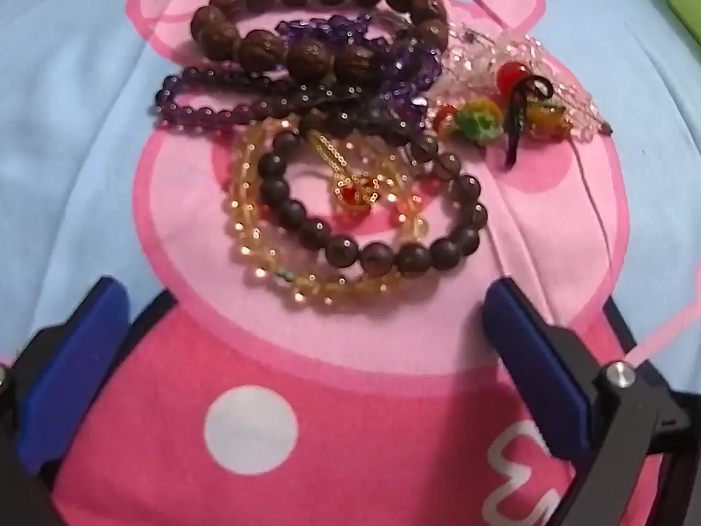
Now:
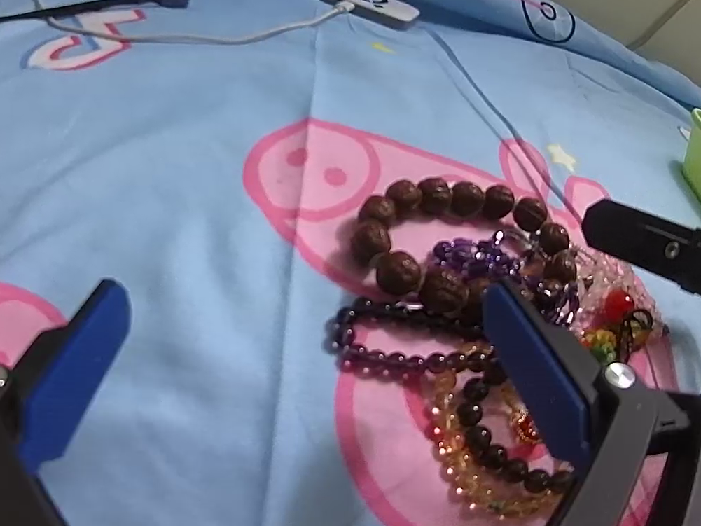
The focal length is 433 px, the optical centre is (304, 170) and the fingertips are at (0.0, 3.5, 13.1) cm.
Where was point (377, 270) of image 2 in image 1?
[203, 43]
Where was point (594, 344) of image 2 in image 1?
[463, 112]
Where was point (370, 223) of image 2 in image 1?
[208, 9]
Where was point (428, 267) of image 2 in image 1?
[249, 34]
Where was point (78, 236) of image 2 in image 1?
out of view
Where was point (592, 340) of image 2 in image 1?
[461, 109]
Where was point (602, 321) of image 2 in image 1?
[491, 97]
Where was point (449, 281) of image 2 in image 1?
[268, 40]
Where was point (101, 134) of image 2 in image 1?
[30, 1]
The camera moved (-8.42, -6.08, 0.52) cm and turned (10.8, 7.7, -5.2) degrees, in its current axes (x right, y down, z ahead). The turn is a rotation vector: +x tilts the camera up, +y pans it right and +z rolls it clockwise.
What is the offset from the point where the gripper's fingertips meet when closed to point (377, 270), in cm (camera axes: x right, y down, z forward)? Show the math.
Match in image 1: (203, 43)
Lens distortion: small
With the camera's turn undone = (203, 43) rotated by (-10.8, -7.7, 5.2) degrees = (153, 114)
Disparity in x = 153 − 377 = -224 px
Pixels from centre = 153 − 304 = -151 px
Depth = (focal length × move right − pixels from centre × move ahead) / disparity = (433 × (-8.42) − (-151) × 0.52) / (-224) = (-3645.86 − (-78.52)) / (-224) = -3567.34 / (-224) = 15.9 cm
Right of the camera = (x − centre x) × depth / focal length = (377 − 304) × 15.9 / 433 = 2.7 cm
Down from the camera = (y − centre y) × depth / focal length = (270 − 170) × 15.9 / 433 = 3.7 cm
Offset = (right, down, depth) − fingertips = (2.7, 3.7, 15.9) − (0.0, 3.5, 13.1) = (2.7, 0.2, 2.8) cm
If I closed now, would that point be between the fingertips? no
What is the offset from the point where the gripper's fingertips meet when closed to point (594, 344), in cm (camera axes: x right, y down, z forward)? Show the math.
Match in image 1: (463, 112)
Lens distortion: too large to triangulate
Depth ≈ 13.9 cm
Right of the camera ≈ 12.0 cm
Down from the camera ≈ 7.2 cm
Offset = (right, down, depth) − fingertips = (12.0, 7.2, 13.9) − (0.0, 3.5, 13.1) = (12.0, 3.7, 0.8) cm
If I closed now, would that point be between the fingertips? no
